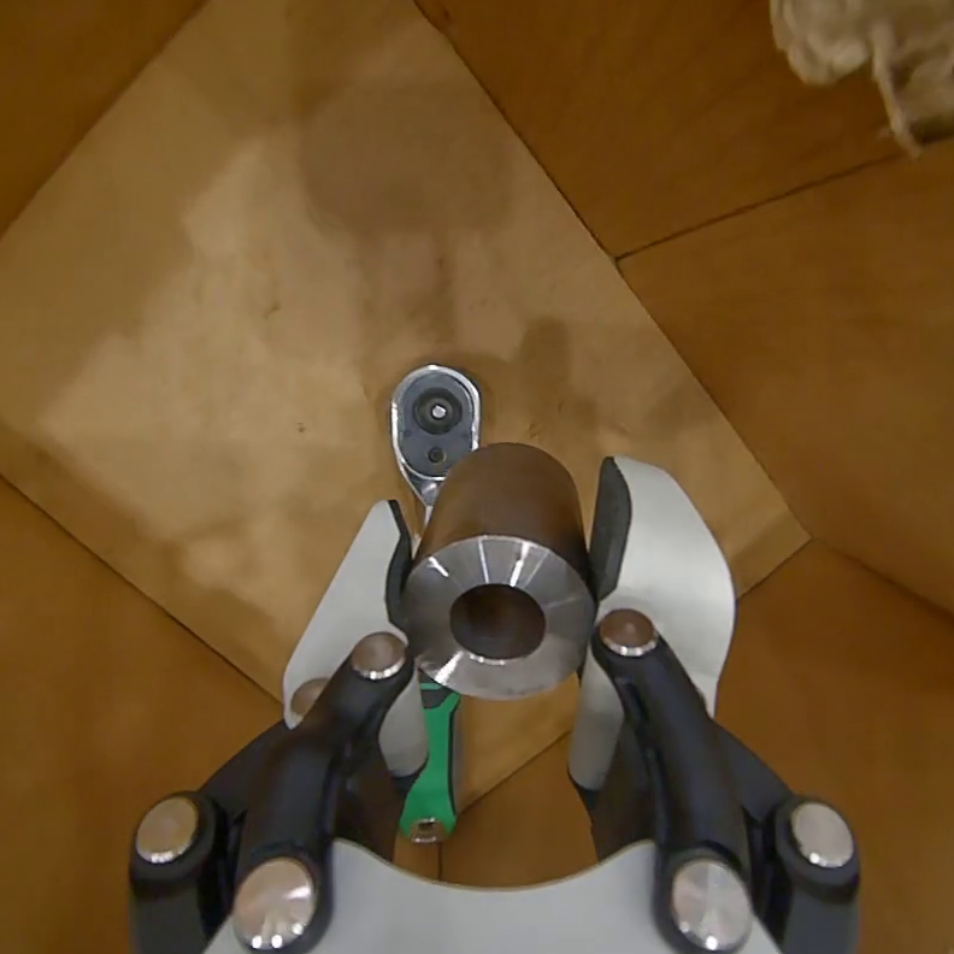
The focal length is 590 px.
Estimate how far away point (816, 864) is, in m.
0.07
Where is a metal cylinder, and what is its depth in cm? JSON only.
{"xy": [496, 593], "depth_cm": 10.6}
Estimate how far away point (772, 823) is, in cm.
7.3
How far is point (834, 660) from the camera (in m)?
0.21
